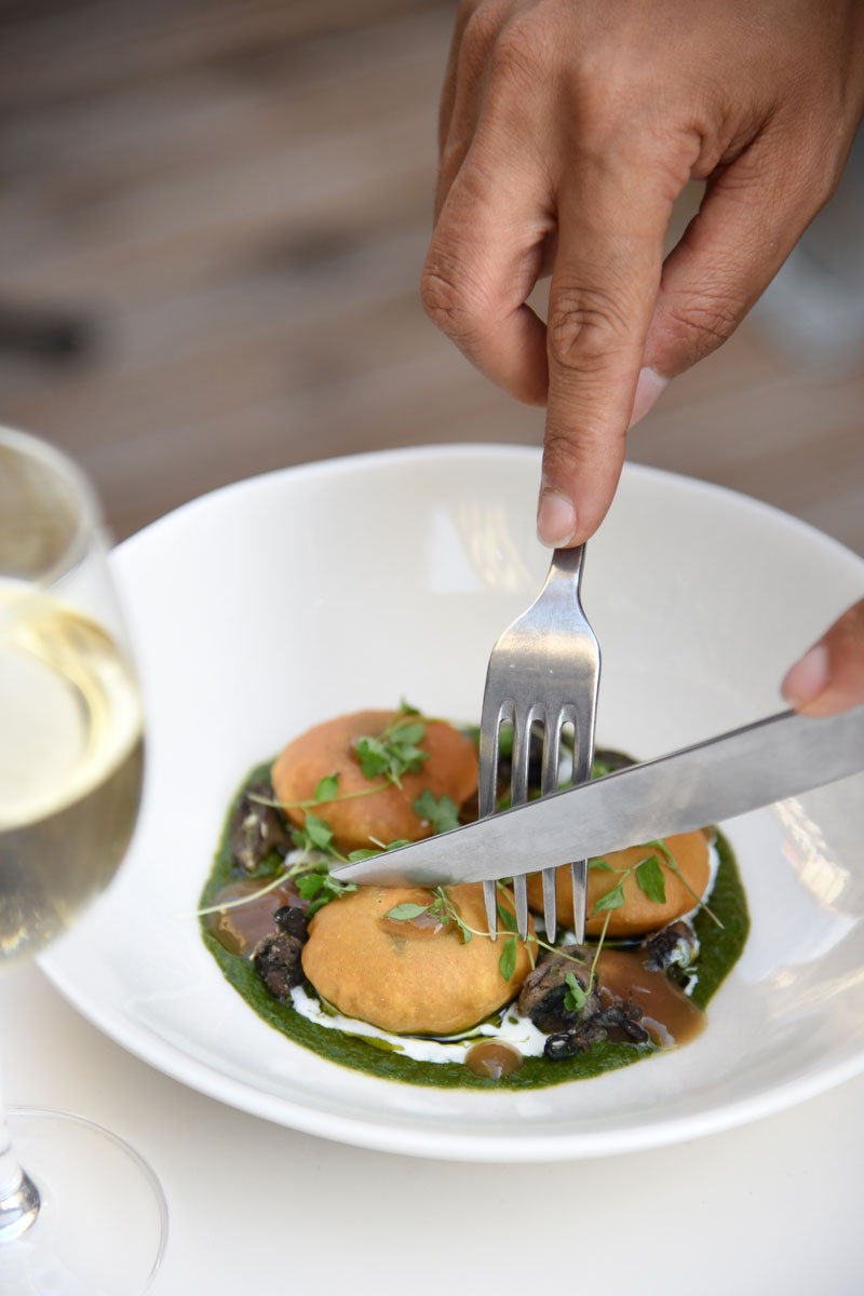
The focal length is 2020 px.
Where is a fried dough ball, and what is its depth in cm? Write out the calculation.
Pixel: (409, 960)
Endpoints: (304, 947), (524, 979)
Span in pixels = sqrt((524 - 304)^2 + (979 - 947)^2) = 222 px
Real span ≈ 4.8 cm
Distance = focal length * real span / span in pixels = 2020 * 4.8 / 222 = 43.7 cm
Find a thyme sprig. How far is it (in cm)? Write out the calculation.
Pixel: (468, 932)
Endpoints: (390, 908), (595, 963)
Span in pixels = sqrt((595 - 390)^2 + (963 - 908)^2) = 212 px
Real span ≈ 4.6 cm
Distance = focal length * real span / span in pixels = 2020 * 4.6 / 212 = 43.8 cm
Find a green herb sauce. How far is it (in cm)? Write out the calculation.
Pixel: (456, 1074)
Endpoints: (242, 996), (725, 976)
Span in pixels = sqrt((725 - 242)^2 + (996 - 976)^2) = 483 px
Real span ≈ 10.3 cm
Distance = focal length * real span / span in pixels = 2020 * 10.3 / 483 = 43.1 cm
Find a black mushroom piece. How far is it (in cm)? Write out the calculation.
Pixel: (574, 1018)
Endpoints: (528, 973), (638, 1043)
Span in pixels = sqrt((638 - 528)^2 + (1043 - 973)^2) = 130 px
Real span ≈ 2.8 cm
Distance = focal length * real span / span in pixels = 2020 * 2.8 / 130 = 43.5 cm
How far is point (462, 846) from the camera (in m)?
0.43
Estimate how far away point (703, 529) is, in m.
0.55
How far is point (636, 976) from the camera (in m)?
0.45
